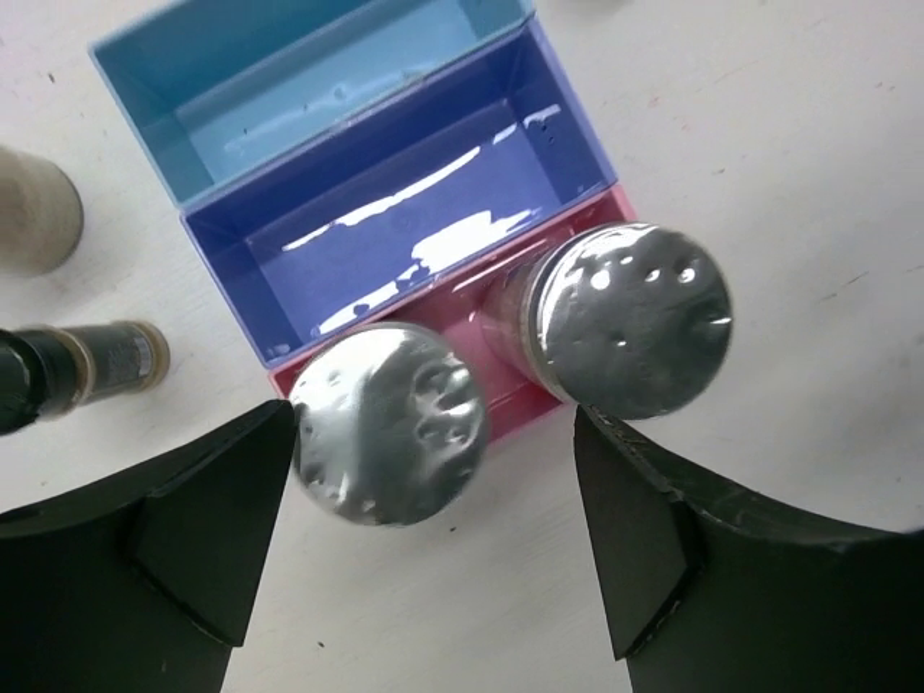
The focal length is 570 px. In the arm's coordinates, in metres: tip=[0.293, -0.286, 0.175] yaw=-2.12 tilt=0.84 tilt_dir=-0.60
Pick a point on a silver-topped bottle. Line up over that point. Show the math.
Silver-topped bottle: at (617, 321)
Going straight down, the gripper lands at: (430, 411)
Offset right in the picture ≈ 0.053 m
Offset up in the picture ≈ 0.025 m
Picture right, in the arm's axes = (cos(yaw), sin(yaw)) = (cos(-2.12), sin(-2.12)) = (-0.522, -0.853)
Picture up, in the arm's axes = (-sin(yaw), cos(yaw)) = (0.853, -0.522)
Move = offset right × picture right + offset up × picture up = 0.053 × (-0.522, -0.853) + 0.025 × (0.853, -0.522) = (-0.006, -0.058) m
Target = tip + move = (0.293, -0.286) + (-0.006, -0.058) = (0.287, -0.344) m
Distance to move = √((-0.006)² + (-0.058)²) = 0.058 m
Lined up already (within 0.02 m)? 0.058 ≥ 0.02, so no
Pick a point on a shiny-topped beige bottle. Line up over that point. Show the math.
Shiny-topped beige bottle: at (39, 201)
Going straight down, the gripper lands at: (430, 411)
Offset right in the picture ≈ -0.186 m
Offset up in the picture ≈ 0.083 m
Picture right, in the arm's axes = (cos(yaw), sin(yaw)) = (cos(-2.12), sin(-2.12)) = (-0.522, -0.853)
Picture up, in the arm's axes = (-sin(yaw), cos(yaw)) = (0.853, -0.522)
Move = offset right × picture right + offset up × picture up = -0.186 × (-0.522, -0.853) + 0.083 × (0.853, -0.522) = (0.168, 0.115) m
Target = tip + move = (0.293, -0.286) + (0.168, 0.115) = (0.461, -0.171) m
Distance to move = √(0.168² + 0.115²) = 0.204 m
Lined up already (within 0.02 m)? 0.204 ≥ 0.02, so no
